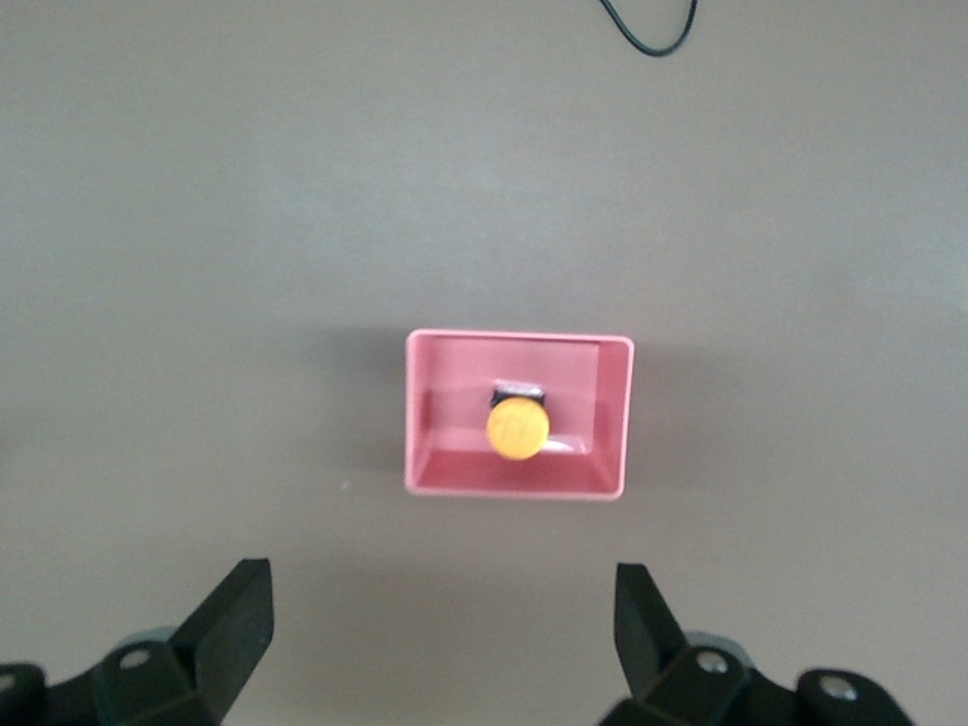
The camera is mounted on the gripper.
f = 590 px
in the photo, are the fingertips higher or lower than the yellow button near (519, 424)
Lower
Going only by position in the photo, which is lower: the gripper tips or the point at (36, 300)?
The gripper tips
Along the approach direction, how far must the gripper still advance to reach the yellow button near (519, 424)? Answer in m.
0.203 metres
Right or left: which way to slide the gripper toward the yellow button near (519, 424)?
Right
